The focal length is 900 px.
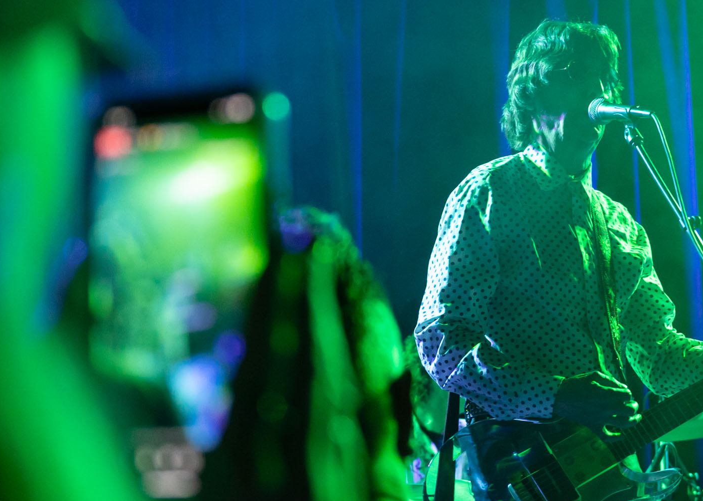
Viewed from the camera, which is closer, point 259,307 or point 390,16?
point 259,307

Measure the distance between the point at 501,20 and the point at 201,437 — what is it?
3.91 metres

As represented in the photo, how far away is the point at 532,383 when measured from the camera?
190cm

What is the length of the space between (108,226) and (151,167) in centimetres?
86

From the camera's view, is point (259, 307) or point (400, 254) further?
point (400, 254)

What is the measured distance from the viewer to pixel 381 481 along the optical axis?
2.60 feet

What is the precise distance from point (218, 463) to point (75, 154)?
0.26 m

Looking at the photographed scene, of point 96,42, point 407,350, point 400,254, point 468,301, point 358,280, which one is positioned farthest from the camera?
point 400,254

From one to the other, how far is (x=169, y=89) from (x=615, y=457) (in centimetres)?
291

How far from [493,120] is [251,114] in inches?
78.6

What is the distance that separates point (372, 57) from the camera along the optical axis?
426 cm

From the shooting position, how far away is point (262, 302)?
2.46 ft

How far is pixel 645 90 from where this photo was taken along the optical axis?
4.51 m

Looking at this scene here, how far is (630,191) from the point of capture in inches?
169

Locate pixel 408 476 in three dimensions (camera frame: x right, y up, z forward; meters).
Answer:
(0.20, -0.78, 3.08)

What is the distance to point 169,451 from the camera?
0.68 meters

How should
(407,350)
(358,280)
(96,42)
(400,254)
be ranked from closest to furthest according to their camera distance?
(96,42) < (358,280) < (407,350) < (400,254)

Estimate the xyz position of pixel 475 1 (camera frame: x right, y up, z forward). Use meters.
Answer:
(0.60, 1.21, 4.36)

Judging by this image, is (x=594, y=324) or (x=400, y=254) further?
(x=400, y=254)

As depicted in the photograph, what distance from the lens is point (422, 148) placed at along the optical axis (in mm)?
4145

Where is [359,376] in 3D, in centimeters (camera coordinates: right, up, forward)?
(1, -11, 80)

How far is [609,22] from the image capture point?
4526 mm

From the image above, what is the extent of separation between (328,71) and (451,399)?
245cm
